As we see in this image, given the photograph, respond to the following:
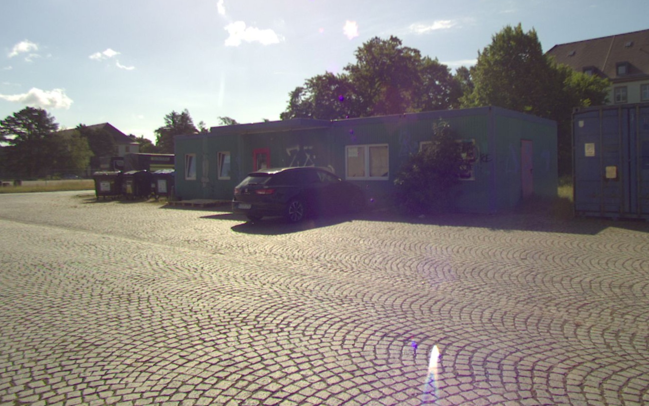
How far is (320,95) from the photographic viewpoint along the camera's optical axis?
45.7 meters

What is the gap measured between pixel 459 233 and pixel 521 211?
4.78 meters

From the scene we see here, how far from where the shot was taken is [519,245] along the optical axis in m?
8.37

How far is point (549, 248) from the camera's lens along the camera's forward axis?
801cm

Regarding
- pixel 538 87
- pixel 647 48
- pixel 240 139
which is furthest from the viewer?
pixel 647 48

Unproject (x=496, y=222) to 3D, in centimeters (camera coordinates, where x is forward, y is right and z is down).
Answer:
(1149, 401, 43)

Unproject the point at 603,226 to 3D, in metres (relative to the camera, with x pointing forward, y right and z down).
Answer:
(10.05, 5.75, 0.48)

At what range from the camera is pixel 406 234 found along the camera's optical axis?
1015 centimetres

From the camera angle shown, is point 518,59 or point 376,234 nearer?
point 376,234

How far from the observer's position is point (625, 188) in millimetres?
11104

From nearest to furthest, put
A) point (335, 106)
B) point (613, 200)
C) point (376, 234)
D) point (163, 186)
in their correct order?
point (376, 234)
point (613, 200)
point (163, 186)
point (335, 106)

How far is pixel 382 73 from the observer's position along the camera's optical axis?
44.3 metres

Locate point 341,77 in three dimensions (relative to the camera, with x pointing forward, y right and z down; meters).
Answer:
(44.86, 1.54, -11.15)

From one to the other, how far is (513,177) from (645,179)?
13.7 ft

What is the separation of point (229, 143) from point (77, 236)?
33.0ft

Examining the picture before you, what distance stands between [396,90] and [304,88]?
861 centimetres

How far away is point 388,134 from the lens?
1586cm

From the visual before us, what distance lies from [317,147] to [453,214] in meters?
6.24

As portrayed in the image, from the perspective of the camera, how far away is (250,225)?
1300 centimetres

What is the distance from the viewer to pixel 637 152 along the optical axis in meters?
10.9

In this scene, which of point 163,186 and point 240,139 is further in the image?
point 163,186

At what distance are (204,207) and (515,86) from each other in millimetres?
27888
